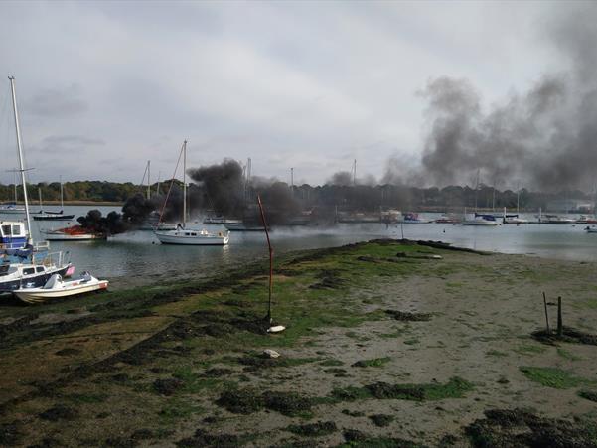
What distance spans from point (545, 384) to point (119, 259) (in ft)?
127

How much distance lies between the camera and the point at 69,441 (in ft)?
23.6

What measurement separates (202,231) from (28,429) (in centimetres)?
4946

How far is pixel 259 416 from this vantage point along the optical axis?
805 cm

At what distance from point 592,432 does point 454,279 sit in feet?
55.1

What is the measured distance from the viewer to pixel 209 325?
44.5 feet

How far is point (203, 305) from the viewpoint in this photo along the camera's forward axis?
16.6 meters

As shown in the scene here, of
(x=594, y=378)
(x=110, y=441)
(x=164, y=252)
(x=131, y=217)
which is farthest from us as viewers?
(x=131, y=217)

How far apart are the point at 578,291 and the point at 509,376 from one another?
1377 cm

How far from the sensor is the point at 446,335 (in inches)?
523

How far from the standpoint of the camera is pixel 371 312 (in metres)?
16.2

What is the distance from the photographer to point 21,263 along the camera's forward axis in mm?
22996

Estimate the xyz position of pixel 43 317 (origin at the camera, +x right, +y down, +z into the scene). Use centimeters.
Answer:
(-893, 328, 1761)

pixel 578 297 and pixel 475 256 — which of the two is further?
pixel 475 256

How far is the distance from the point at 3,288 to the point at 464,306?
59.7 ft

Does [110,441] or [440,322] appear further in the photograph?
[440,322]

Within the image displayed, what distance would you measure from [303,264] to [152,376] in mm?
19694

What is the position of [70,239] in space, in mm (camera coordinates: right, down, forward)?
(-28180, 1985, 61912)

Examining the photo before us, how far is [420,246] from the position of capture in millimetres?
44705

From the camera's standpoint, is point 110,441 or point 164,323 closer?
point 110,441

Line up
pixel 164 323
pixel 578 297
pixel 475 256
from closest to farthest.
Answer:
pixel 164 323, pixel 578 297, pixel 475 256

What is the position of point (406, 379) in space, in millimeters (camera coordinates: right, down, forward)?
(2244, 3230, 9821)

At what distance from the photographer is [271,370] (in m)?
10.3
